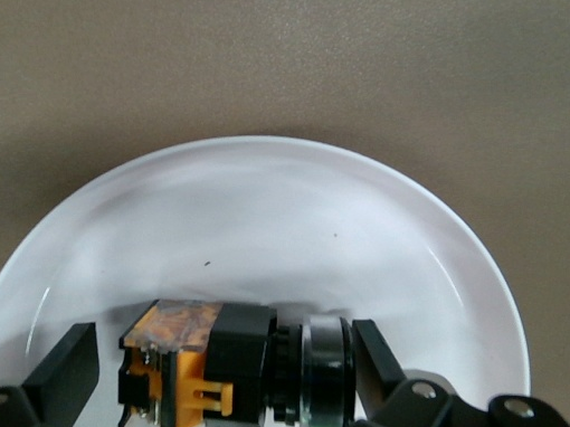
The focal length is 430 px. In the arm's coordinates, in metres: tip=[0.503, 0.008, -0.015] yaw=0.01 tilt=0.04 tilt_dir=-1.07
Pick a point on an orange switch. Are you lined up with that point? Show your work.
Orange switch: at (229, 372)
Where the gripper would land: (224, 329)
Offset right in the picture ≈ 0.003 m
Offset up in the picture ≈ 0.010 m (measured in the arm's xy plane; from this camera angle, the point appears below the landing spot)
Picture right, in the arm's axes = (cos(yaw), sin(yaw)) = (cos(0.01), sin(0.01)) = (1.000, 0.010)
Picture up, in the arm's axes = (-sin(yaw), cos(yaw)) = (-0.010, 1.000)
Move = offset right · picture right + offset up · picture up = 0.003 · (1.000, 0.010) + 0.010 · (-0.010, 1.000) = (0.003, 0.010) m
Goal = tip + move = (0.503, 0.008) + (0.003, 0.010) = (0.506, 0.018) m
Distance to move = √(0.003² + 0.010²) = 0.010 m
Lined up (within 0.02 m)? 0.010 < 0.02, so yes
